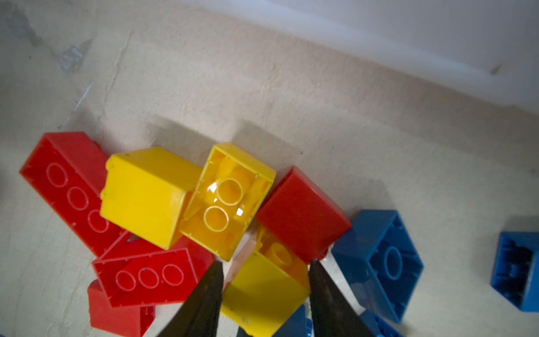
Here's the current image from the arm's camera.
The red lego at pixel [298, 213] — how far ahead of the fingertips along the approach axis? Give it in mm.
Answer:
15
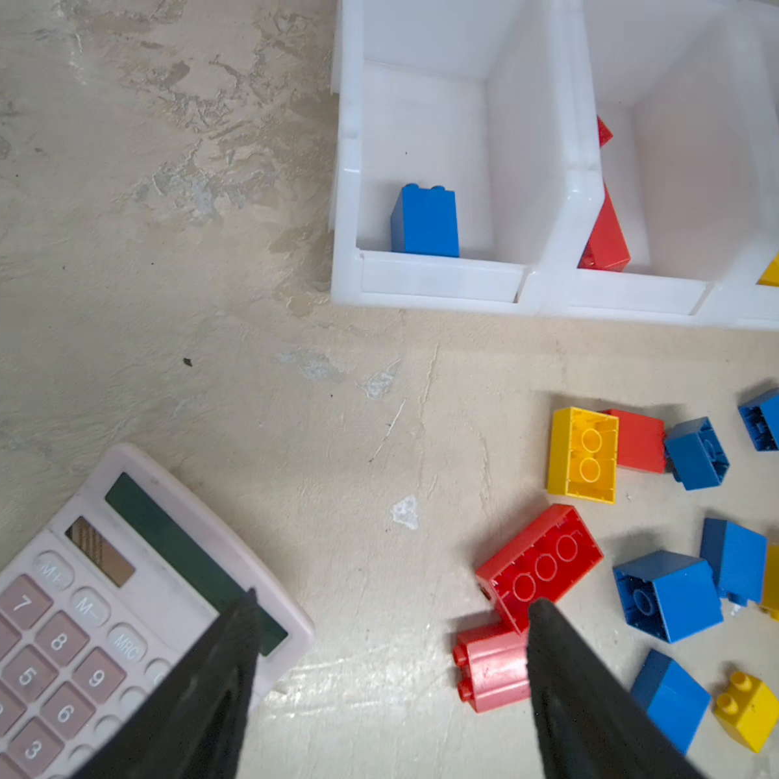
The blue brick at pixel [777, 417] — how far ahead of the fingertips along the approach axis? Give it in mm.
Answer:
189
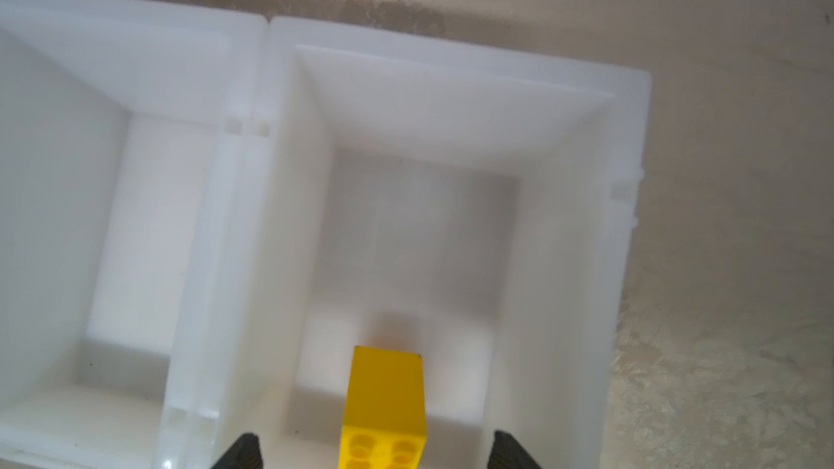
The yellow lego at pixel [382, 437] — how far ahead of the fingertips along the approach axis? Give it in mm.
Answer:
25
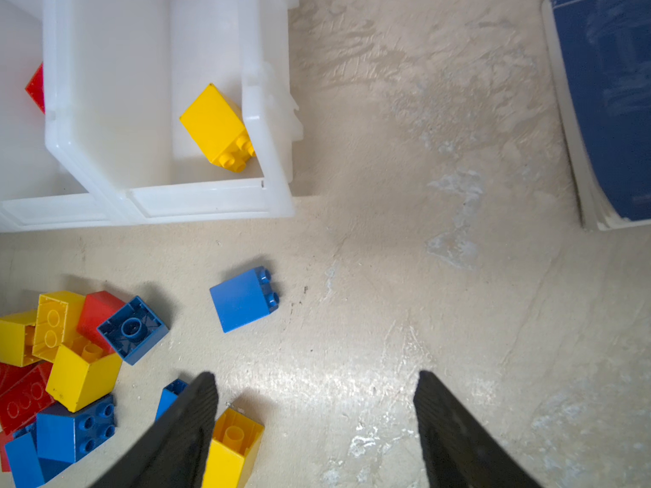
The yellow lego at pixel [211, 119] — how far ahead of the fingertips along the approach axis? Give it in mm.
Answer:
135
